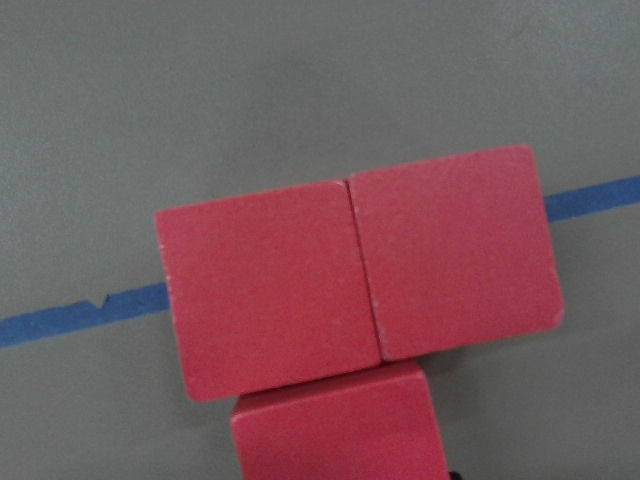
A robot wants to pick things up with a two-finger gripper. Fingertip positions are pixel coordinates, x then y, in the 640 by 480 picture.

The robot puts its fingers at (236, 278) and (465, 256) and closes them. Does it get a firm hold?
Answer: No

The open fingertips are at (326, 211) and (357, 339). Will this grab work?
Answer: No

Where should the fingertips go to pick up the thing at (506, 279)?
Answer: [[328, 155], [372, 392]]

